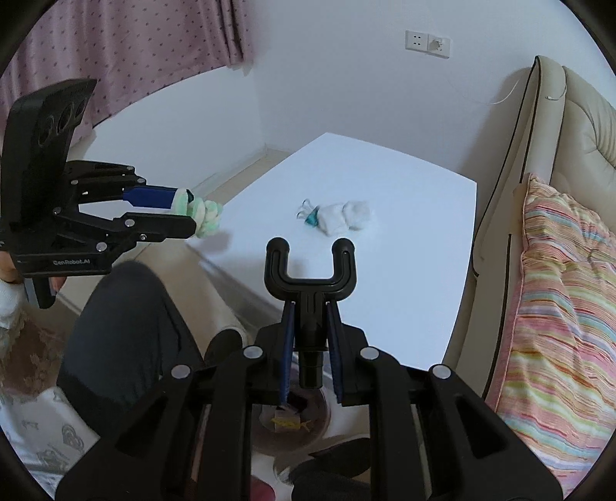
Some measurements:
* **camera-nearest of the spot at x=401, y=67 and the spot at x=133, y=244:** the spot at x=133, y=244
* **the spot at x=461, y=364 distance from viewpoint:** 470 mm
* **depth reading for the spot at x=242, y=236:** 302 mm
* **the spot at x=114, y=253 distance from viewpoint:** 106 mm
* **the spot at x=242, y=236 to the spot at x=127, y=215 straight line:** 185 mm
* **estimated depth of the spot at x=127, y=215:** 121 mm
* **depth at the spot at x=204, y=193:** 1199 mm
